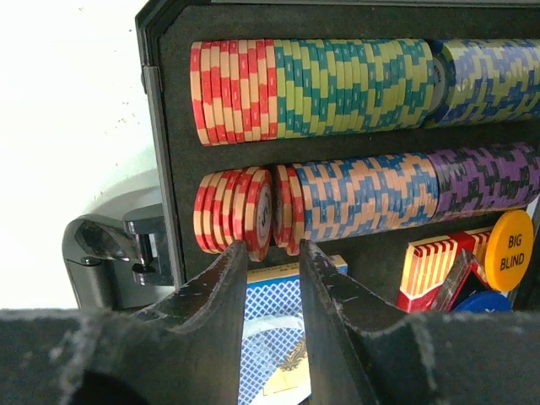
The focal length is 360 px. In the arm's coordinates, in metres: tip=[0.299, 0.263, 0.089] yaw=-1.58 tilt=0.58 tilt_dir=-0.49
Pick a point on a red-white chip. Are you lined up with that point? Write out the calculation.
Red-white chip: at (256, 211)
Going straight down, the gripper lands at: (264, 232)
Gap right in the image ≈ -0.004 m
Gap up in the image ≈ 0.012 m
Image right, in the arm's axes = (cos(yaw), sin(yaw)) = (cos(-1.58), sin(-1.58)) = (-0.009, -1.000)
Image up, in the arm's axes = (-sin(yaw), cos(yaw)) = (1.000, -0.009)
Move = gap right * image right + gap up * image up = -0.004 * (-0.009, -1.000) + 0.012 * (1.000, -0.009) = (0.012, 0.004) m
Goal = tip + move = (0.299, 0.263) + (0.012, 0.004) = (0.311, 0.267) m
Length of the move = sqrt(0.012^2 + 0.004^2) = 0.013 m
Lined up (within 0.02 m)? 0.013 < 0.02, so yes
